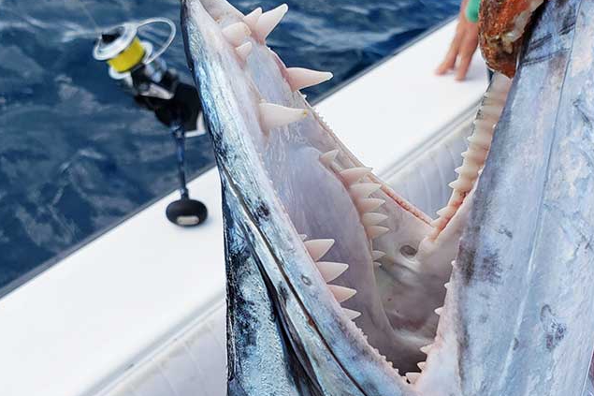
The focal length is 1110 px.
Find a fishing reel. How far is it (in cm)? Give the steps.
Pixel: (156, 94)
Endpoints: (128, 22), (205, 219)
Apparent size = √((205 - 128)² + (219 - 22)²) = 212 px
Real size ≈ 18.0 cm
Distance from the camera = focal length · real size / apparent size = 1110 · 18.0 / 212 = 94.2 cm
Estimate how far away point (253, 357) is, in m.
0.569
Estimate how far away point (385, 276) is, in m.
0.657
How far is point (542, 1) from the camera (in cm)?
51.3
